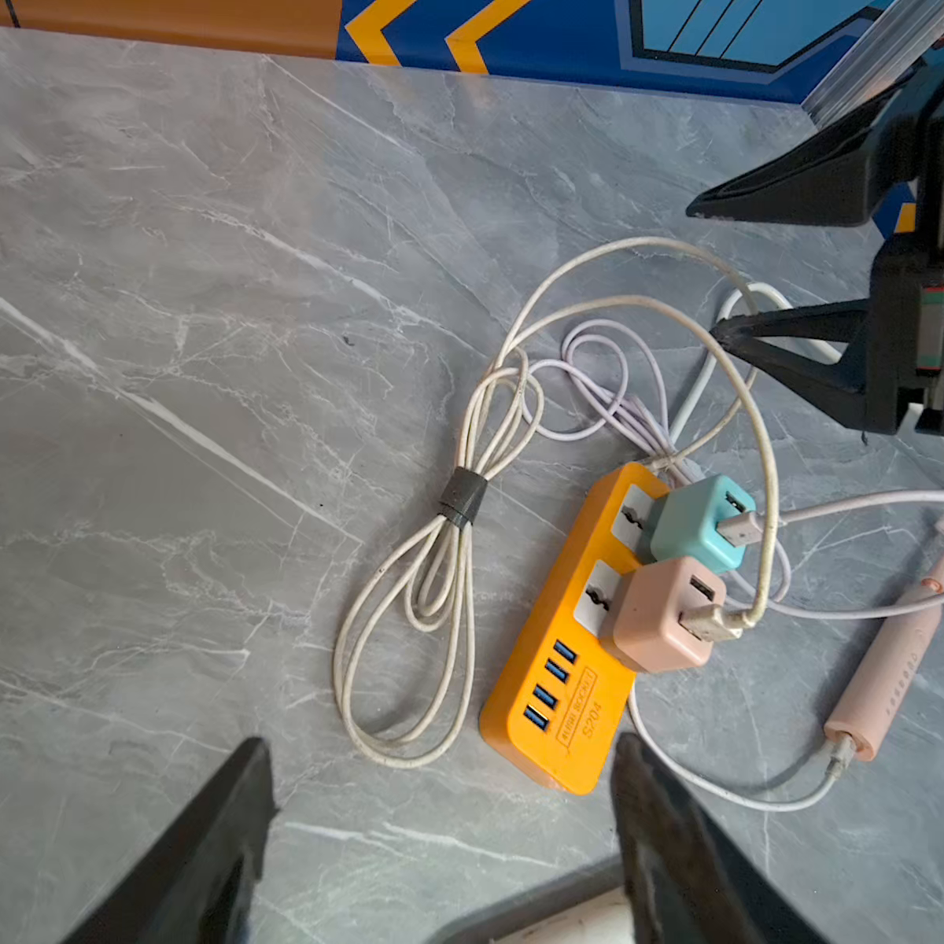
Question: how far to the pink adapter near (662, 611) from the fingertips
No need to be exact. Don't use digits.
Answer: Sixteen centimetres.

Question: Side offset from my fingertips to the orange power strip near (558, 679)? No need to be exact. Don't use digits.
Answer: Five centimetres to the right.

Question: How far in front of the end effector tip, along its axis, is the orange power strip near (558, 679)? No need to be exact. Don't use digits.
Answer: Eleven centimetres.

